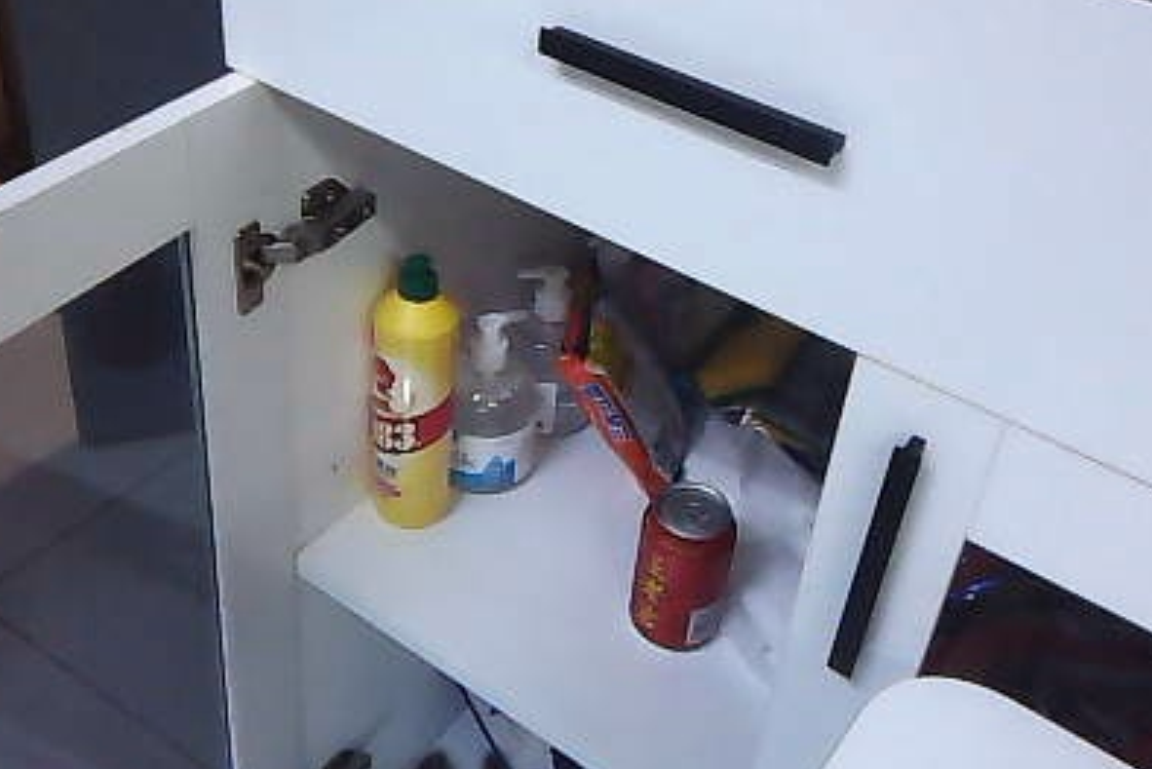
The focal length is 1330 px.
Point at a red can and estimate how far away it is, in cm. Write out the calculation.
Location: (685, 557)
Endpoints: (670, 648), (696, 483)
Apparent size = √((696 − 670)² + (648 − 483)²) = 167 px
True size ≈ 12.0 cm
Depth = focal length × true size ÷ apparent size = 1330 × 12.0 ÷ 167 = 95.6 cm
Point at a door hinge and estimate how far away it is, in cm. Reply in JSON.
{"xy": [334, 209], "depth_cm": 84.8}
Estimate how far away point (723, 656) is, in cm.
94.2
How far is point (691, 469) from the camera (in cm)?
108.2
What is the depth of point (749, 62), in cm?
55.7
